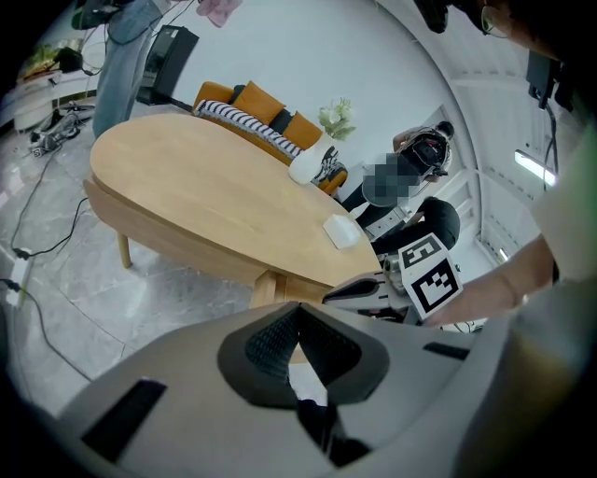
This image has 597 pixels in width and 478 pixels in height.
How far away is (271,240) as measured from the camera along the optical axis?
10.15 inches

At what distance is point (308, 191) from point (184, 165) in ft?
1.338

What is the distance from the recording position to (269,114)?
127.0 cm

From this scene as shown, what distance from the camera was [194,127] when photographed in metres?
0.319

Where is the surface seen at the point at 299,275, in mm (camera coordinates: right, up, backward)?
(2, -71, -249)

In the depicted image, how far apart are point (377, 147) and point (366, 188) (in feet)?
4.020

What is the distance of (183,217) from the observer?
170mm

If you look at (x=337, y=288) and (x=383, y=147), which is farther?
(x=383, y=147)

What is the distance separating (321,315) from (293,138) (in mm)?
1792

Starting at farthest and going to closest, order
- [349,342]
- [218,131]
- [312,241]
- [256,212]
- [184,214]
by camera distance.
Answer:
[218,131], [312,241], [256,212], [184,214], [349,342]

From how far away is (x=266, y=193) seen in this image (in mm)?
340

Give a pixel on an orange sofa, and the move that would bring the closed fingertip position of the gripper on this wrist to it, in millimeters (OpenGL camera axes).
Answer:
(261,108), offset (-412, 1457, -1100)

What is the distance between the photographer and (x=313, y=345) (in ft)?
0.276

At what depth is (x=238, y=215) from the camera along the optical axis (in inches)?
9.51

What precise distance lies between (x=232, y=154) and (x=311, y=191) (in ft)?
1.030

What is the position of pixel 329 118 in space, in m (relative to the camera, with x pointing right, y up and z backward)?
(0.092, 0.351, -0.341)

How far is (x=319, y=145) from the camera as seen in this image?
43.5 cm

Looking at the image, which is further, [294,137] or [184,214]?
[294,137]
